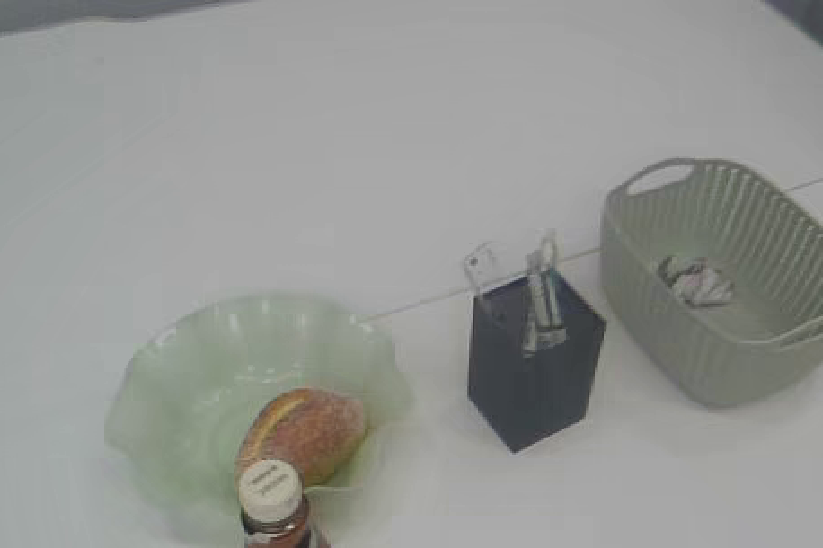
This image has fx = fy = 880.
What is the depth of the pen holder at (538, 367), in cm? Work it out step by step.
Physical size ≈ 9.5 cm
Edge pixels: (469, 359), (595, 367)
Size in the image = √((595 − 469)² + (367 − 359)²) = 126 px
Distance from the camera = focal length × physical size / size in the image = 880 × 9.5 / 126 = 66.3 cm
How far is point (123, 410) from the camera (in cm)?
63.2
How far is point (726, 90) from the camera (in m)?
1.01
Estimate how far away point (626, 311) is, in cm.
75.9
